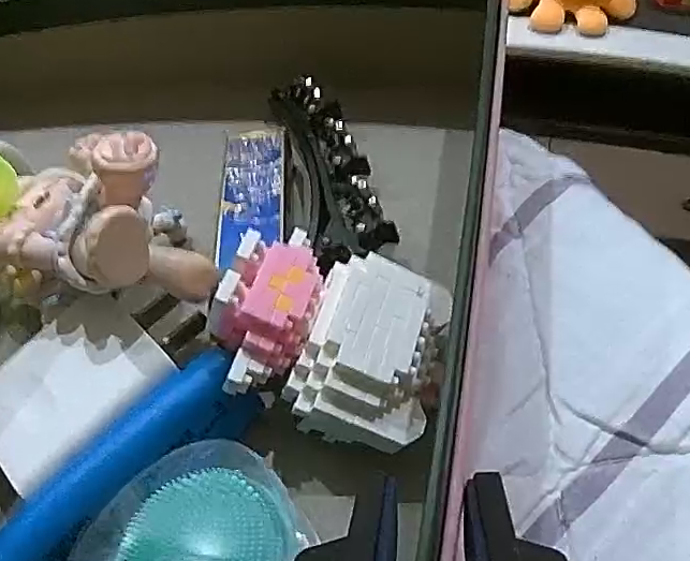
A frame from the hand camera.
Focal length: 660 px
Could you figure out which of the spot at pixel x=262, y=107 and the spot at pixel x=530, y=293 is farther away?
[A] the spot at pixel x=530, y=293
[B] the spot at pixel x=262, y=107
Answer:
[B]
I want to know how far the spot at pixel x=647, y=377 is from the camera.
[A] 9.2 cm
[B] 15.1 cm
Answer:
[B]
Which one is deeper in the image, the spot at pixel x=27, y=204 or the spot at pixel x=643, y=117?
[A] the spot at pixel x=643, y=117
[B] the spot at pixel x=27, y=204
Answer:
[A]
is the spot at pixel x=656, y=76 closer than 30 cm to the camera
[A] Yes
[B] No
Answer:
[B]
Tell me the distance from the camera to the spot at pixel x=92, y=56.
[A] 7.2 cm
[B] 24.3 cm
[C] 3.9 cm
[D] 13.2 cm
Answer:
[B]
